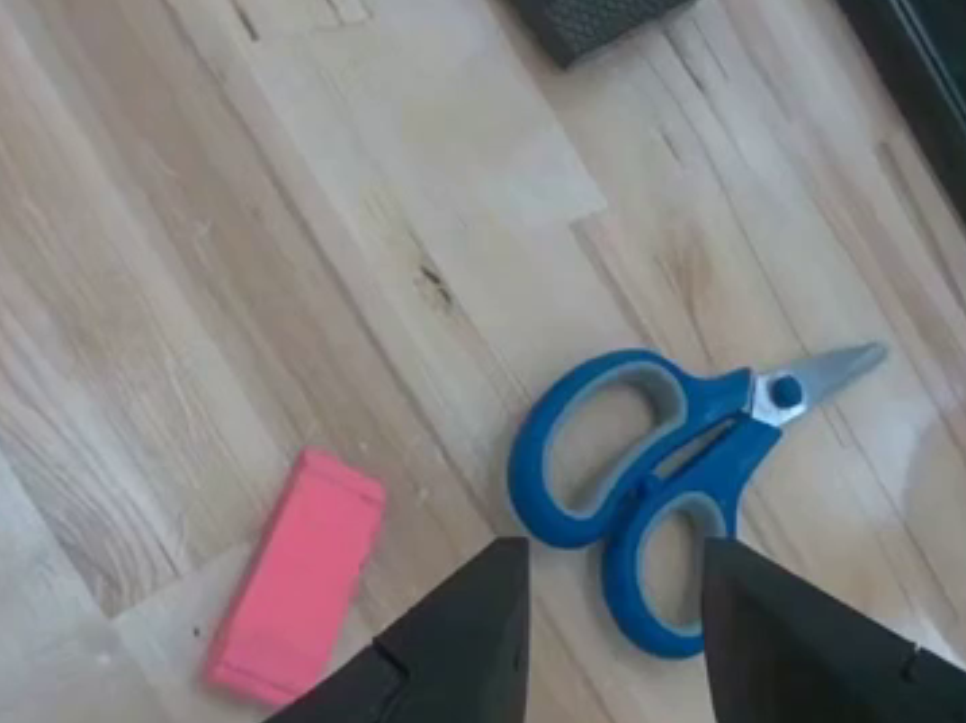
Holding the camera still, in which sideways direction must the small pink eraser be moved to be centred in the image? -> right
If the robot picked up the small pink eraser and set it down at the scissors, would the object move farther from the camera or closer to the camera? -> farther
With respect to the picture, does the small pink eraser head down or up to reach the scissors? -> up
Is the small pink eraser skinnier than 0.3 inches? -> nope
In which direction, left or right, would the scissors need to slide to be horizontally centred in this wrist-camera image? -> left
